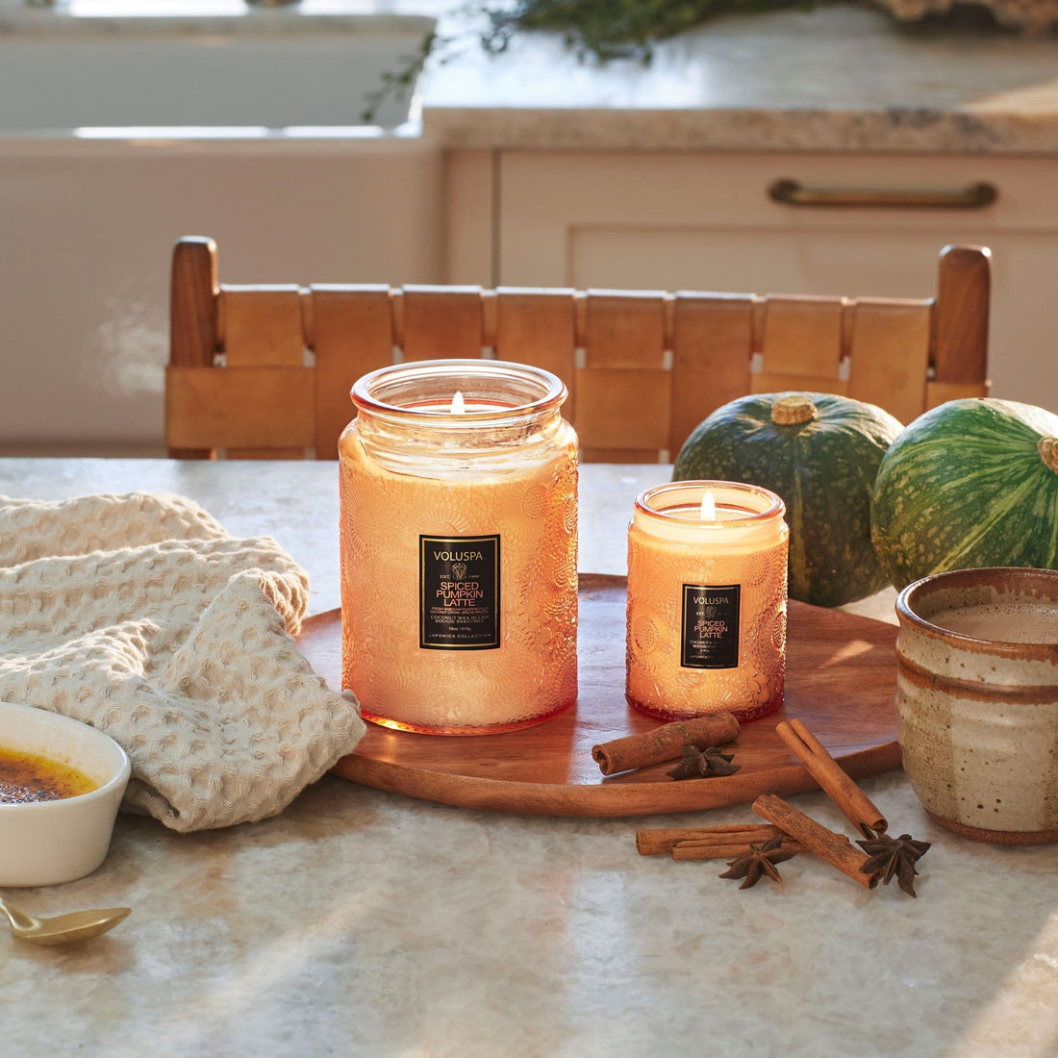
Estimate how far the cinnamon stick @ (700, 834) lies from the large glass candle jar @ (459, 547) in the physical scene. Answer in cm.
Best guess: 15 centimetres.
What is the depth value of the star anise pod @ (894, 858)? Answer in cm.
Depth: 88 centimetres.
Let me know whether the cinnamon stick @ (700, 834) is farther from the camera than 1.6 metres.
Nope.
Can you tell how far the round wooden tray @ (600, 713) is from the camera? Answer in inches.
Close to 39 inches.
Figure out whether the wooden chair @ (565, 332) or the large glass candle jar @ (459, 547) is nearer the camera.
The large glass candle jar is closer to the camera.
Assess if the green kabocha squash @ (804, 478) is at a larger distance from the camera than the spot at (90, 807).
Yep.
